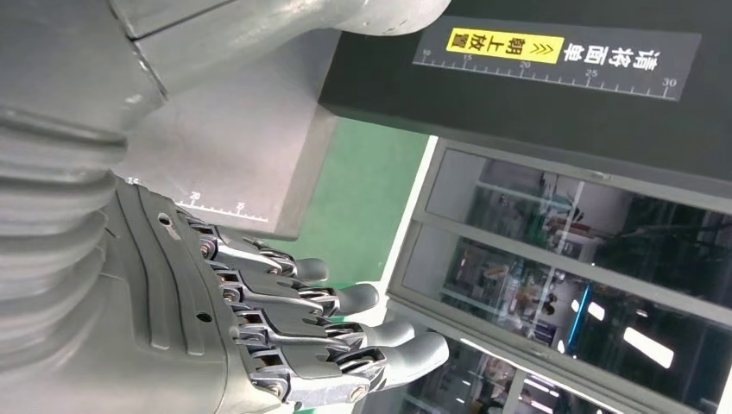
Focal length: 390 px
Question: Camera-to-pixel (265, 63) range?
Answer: About 30.8 centimeters.

